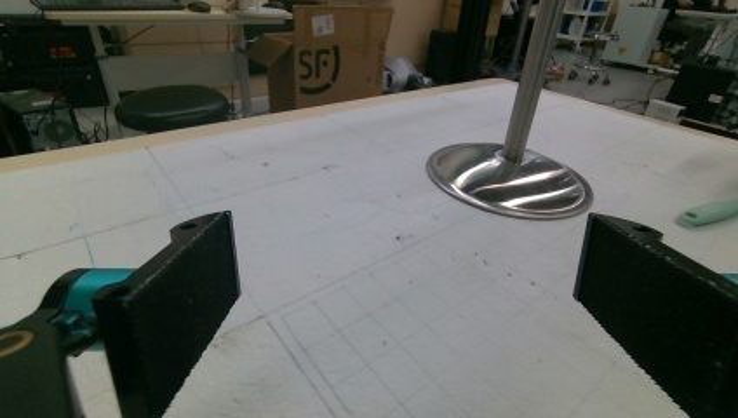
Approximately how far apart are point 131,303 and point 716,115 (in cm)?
289.4

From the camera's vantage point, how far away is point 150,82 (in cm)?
169.1

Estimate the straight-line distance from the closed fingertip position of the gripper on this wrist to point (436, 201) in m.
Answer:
0.202

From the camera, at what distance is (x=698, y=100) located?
2120 mm

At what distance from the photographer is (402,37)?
106.27 inches

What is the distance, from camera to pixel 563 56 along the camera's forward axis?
3625 mm

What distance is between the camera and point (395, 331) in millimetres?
190

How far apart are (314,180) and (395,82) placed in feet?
7.283

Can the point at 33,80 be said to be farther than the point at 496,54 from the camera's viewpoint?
No

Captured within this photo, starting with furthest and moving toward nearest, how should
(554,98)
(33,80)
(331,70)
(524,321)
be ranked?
(33,80) > (331,70) > (554,98) > (524,321)

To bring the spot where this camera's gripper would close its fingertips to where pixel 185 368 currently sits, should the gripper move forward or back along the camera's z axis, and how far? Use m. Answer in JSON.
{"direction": "back", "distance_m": 0.040}

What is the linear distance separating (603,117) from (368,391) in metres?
0.581

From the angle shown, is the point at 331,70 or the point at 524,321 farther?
the point at 331,70

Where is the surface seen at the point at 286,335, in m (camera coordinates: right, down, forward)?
(-0.039, 0.062, 0.183)

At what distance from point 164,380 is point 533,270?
22.5 centimetres

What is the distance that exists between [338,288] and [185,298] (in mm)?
146

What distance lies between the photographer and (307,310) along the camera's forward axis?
0.198m

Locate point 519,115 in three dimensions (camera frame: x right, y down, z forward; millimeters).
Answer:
(134, -81, 331)

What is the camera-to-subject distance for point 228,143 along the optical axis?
0.380 meters

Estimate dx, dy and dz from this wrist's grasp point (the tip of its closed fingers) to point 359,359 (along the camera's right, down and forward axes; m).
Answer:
(-0.014, 0.064, 0.062)

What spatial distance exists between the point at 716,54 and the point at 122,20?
13.099 ft

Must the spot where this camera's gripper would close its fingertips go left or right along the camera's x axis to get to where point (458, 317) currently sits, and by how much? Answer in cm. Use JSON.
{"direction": "right", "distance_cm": 3.8}

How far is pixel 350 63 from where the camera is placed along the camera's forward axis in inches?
59.15

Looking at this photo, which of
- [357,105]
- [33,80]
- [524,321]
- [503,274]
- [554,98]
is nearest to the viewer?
[524,321]

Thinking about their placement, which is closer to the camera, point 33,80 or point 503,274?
point 503,274

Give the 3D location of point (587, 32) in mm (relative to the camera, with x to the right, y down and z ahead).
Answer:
(2116, -1688, 3592)

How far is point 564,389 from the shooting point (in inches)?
6.65
